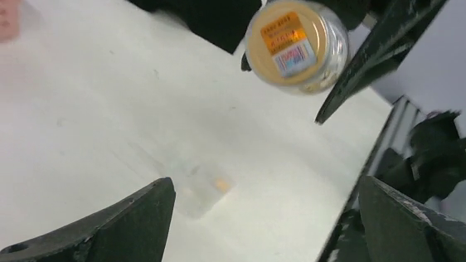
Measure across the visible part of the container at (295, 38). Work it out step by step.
Actual size ≈ 3.9 cm
Opposite edges: (286, 90), (308, 2)
Size in pixels = √((308 − 286)² + (90 − 2)²) = 91 px
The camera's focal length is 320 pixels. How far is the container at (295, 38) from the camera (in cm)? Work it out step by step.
Distance = focal length × actual size / size in pixels = 320 × 3.9 / 91 = 13.7 cm
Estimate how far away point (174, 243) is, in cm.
31.2
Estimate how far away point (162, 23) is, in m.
0.489
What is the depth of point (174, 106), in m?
0.408
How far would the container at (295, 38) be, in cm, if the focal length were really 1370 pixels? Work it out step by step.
Distance = focal length × actual size / size in pixels = 1370 × 3.9 / 91 = 58.7 cm
